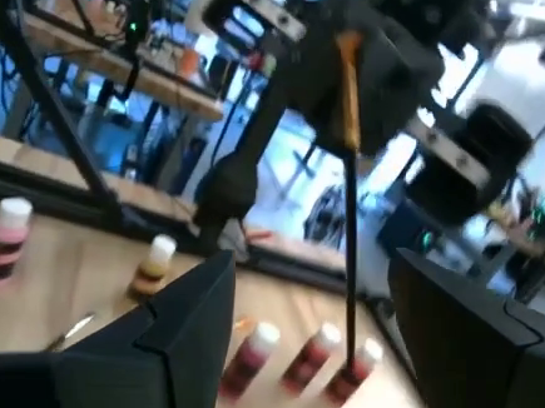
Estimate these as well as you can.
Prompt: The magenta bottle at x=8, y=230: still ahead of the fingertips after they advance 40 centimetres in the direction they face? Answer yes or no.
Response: no

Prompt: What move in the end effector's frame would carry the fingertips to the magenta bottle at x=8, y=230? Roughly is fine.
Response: left 0.28 metres, down 0.11 metres, forward 0.26 metres

